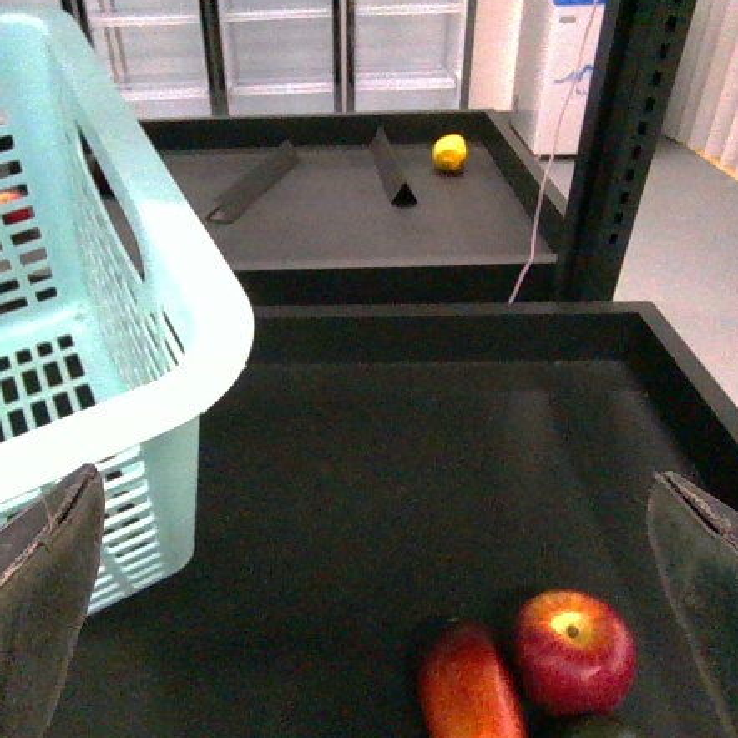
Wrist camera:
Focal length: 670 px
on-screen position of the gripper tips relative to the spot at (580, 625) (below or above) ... above
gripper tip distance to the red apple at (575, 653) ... 41.0 cm
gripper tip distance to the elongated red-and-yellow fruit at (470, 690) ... 39.2 cm
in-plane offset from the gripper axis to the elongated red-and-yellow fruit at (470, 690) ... right: 8.7 cm, down: 33.6 cm
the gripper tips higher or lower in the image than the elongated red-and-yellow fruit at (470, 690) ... higher
